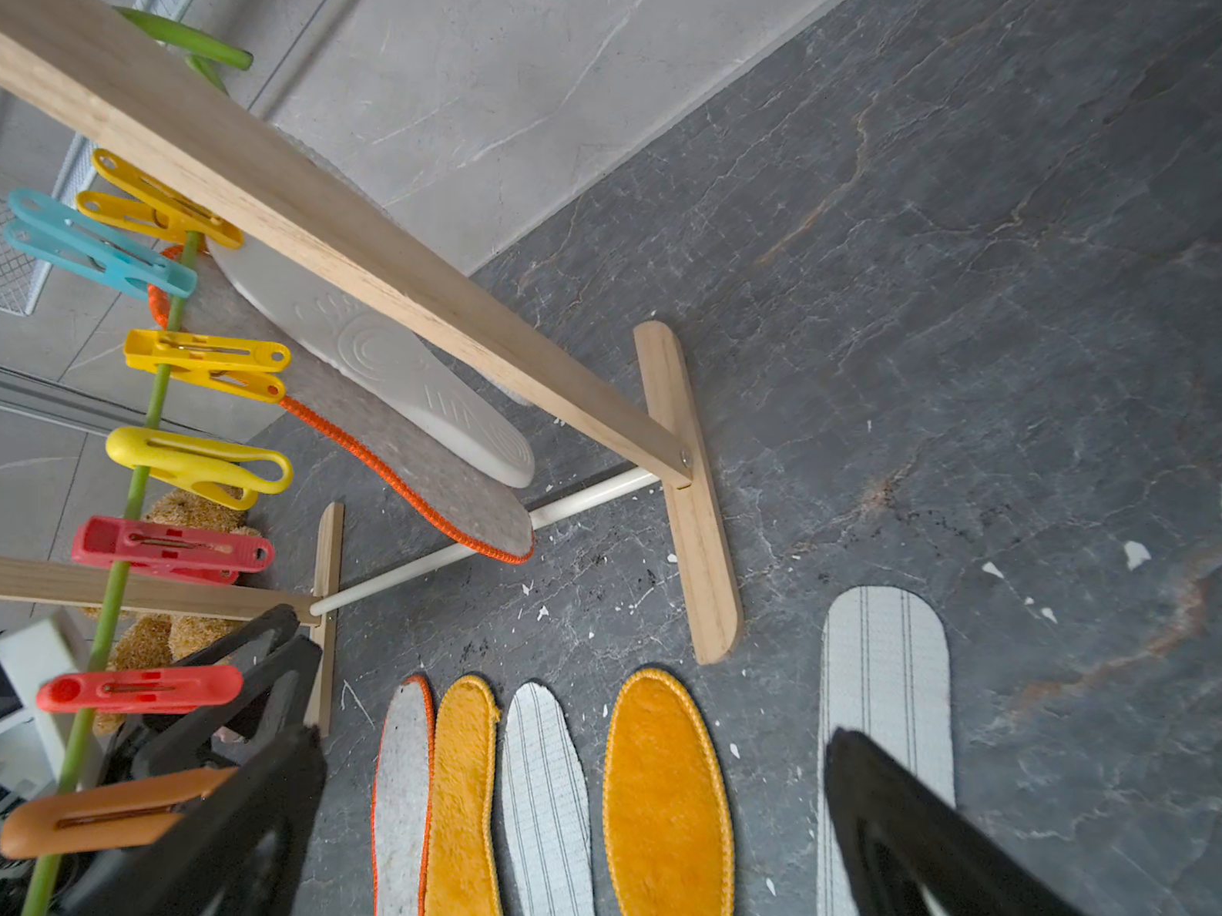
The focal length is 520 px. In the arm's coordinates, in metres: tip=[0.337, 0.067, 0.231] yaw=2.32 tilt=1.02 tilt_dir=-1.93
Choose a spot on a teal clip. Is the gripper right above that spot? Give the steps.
Teal clip: at (50, 229)
Where the gripper would land: (839, 718)
Offset right in the image ≈ -0.178 m
Offset up in the image ≈ 0.152 m
Image right, in the arm's axes = (cos(yaw), sin(yaw)) = (cos(2.32), sin(2.32)) = (-0.681, 0.732)
Image up, in the arm's axes = (-sin(yaw), cos(yaw)) = (-0.732, -0.681)
Move = offset right × image right + offset up × image up = -0.178 × (-0.681, 0.732) + 0.152 × (-0.732, -0.681) = (0.010, -0.234) m
Goal = tip + move = (0.337, 0.067) + (0.010, -0.234) = (0.347, -0.167) m
Length of the move = √(0.010² + (-0.234)²) = 0.234 m
Lined up (within 0.02 m)? 0.234 ≥ 0.02, so no
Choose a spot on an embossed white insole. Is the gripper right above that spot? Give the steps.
Embossed white insole: at (333, 323)
Where the gripper would land: (839, 718)
Offset right in the image ≈ -0.181 m
Offset up in the image ≈ 0.179 m
Image right, in the arm's axes = (cos(yaw), sin(yaw)) = (cos(2.32), sin(2.32)) = (-0.681, 0.732)
Image up, in the arm's axes = (-sin(yaw), cos(yaw)) = (-0.732, -0.681)
Move = offset right × image right + offset up × image up = -0.181 × (-0.681, 0.732) + 0.179 × (-0.732, -0.681) = (-0.008, -0.254) m
Goal = tip + move = (0.337, 0.067) + (-0.008, -0.254) = (0.329, -0.187) m
Length of the move = √((-0.008)² + (-0.254)²) = 0.254 m
Lined up (within 0.02 m)? 0.254 ≥ 0.02, so no
